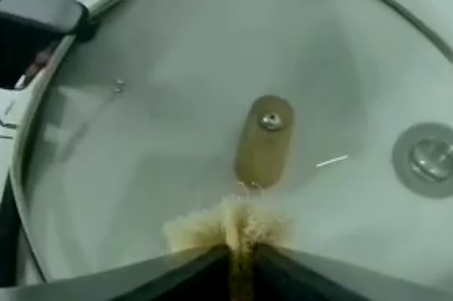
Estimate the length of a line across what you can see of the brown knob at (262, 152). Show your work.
Actual size ~ 7.9 cm
Edges: (256, 190), (272, 95)
Size in pixels = sqrt((272 - 256)**2 + (190 - 95)**2) = 96 px
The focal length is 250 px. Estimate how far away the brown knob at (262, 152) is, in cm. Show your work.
Depth = focal length * actual size / size in pixels = 250 * 7.9 / 96 = 20.6 cm
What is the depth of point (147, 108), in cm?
22.4
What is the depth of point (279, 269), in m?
0.09
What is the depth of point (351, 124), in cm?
18.3
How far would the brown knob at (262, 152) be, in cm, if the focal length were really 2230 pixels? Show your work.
Depth = focal length * actual size / size in pixels = 2230 * 7.9 / 96 = 183.5 cm
